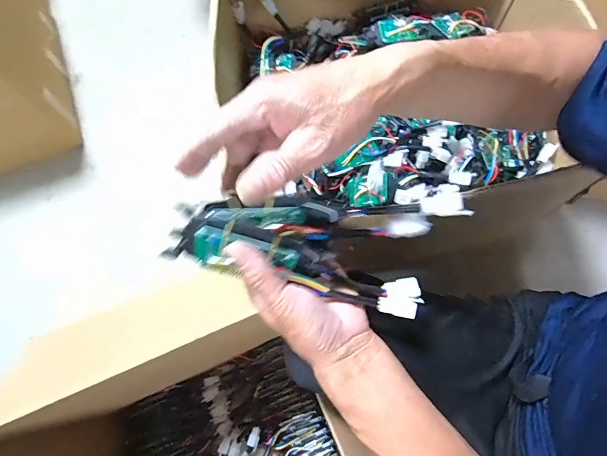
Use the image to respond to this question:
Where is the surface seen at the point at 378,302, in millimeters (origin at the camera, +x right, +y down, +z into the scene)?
(67, 66, 308)

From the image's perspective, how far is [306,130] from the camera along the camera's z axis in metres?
0.243

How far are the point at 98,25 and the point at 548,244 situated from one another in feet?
4.654

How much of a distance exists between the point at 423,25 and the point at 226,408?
80.8 cm

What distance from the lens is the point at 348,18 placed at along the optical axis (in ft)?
2.331

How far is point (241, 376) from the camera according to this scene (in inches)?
29.22

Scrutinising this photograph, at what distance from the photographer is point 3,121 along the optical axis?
814 millimetres

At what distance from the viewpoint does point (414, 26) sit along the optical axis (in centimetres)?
65.2

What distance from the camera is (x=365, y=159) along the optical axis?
601mm

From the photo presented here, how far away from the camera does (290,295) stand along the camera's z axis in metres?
0.274

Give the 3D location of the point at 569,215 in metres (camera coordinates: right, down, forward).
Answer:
(0.612, -0.028, 0.787)

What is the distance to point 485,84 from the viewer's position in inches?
11.30

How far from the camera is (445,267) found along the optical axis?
0.755 meters

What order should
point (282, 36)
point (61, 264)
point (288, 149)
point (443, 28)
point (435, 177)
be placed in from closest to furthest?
point (288, 149)
point (435, 177)
point (443, 28)
point (282, 36)
point (61, 264)

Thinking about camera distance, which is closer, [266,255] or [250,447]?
[266,255]

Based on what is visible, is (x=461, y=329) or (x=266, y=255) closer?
(x=266, y=255)

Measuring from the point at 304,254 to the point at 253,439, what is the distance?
1.794 ft

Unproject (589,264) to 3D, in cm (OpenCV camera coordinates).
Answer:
(66.8, 8.5, 79.2)

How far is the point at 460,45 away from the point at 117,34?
46.94 inches

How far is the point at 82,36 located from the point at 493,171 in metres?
1.243

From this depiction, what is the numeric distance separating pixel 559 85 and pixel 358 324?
0.260 metres

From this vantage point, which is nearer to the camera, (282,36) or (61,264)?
(282,36)

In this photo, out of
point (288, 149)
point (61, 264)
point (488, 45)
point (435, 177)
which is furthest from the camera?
point (61, 264)
